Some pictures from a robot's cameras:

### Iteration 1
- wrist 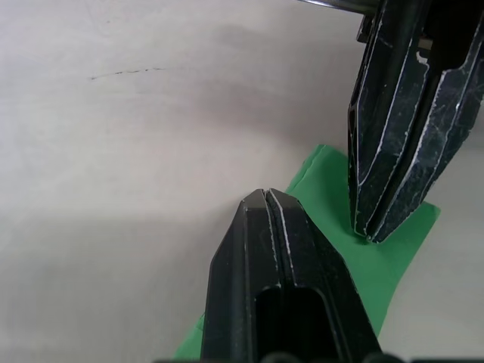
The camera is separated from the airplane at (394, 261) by 4 in.
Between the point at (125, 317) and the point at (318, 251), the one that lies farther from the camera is the point at (125, 317).
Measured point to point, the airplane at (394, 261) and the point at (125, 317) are 3 in apart.
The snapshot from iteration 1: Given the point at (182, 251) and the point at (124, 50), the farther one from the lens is the point at (124, 50).

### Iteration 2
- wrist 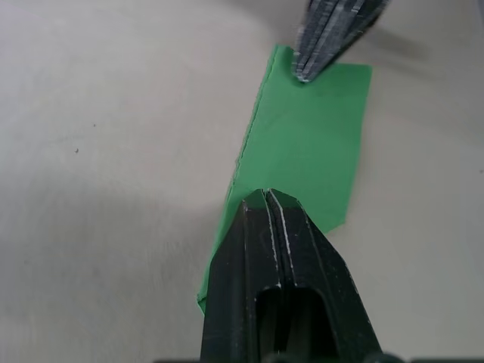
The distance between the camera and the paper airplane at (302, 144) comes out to 5 in.
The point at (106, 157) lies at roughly 4 in from the camera.
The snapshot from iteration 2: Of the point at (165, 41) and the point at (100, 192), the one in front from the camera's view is the point at (100, 192).
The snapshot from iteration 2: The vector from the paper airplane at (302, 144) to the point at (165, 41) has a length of 3 in.
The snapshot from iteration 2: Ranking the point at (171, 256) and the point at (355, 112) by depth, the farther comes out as the point at (355, 112).
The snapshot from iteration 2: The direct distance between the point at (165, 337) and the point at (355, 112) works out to 4 in.
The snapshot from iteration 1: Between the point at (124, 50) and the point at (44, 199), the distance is 3 in.
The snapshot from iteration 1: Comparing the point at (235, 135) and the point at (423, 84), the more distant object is the point at (235, 135).
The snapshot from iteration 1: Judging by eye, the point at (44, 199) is 4 in from the camera.
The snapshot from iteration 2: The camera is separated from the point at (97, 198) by 4 in.
